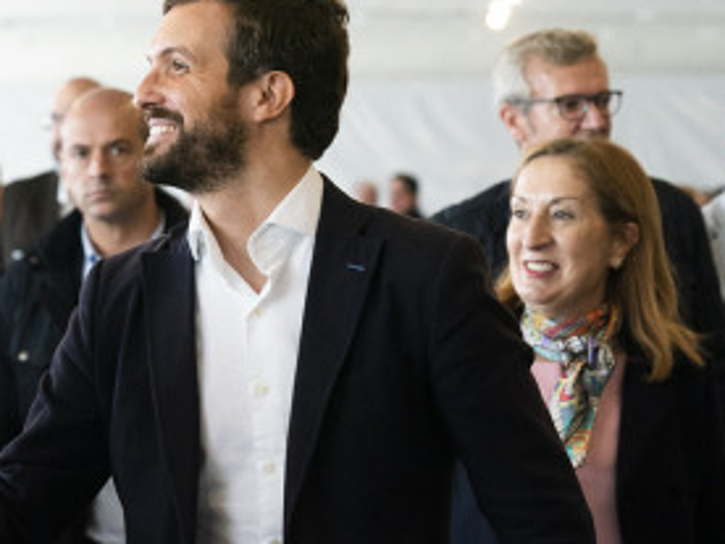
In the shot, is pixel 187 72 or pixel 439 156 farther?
pixel 439 156

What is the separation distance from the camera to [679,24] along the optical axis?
21.7m

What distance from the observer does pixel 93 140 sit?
4.00m

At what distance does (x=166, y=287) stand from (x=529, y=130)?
212 centimetres

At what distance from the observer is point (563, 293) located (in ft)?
11.0

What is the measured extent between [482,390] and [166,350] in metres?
0.42

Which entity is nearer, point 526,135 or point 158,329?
point 158,329

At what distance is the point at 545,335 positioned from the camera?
3365 mm

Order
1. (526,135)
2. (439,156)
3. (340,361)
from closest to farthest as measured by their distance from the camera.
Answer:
(340,361)
(526,135)
(439,156)

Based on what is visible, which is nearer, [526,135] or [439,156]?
[526,135]

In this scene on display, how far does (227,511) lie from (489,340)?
1.35 feet

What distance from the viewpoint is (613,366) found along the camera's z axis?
332 centimetres

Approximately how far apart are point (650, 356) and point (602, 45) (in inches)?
759

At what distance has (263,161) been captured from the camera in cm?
229

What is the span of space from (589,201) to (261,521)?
57.7 inches

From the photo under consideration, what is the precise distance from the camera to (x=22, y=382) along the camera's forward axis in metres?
3.81

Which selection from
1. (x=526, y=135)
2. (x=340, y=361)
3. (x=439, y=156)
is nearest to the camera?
(x=340, y=361)

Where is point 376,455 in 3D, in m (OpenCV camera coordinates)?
(0.02, 0.23, 2.13)

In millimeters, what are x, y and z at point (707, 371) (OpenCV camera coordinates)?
(683, 198, 3397)

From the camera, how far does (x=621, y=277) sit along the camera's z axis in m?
3.44

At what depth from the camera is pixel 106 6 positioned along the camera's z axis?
1883 cm

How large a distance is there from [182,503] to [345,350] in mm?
289

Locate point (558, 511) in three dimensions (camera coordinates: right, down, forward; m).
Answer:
(0.25, 0.31, 2.20)
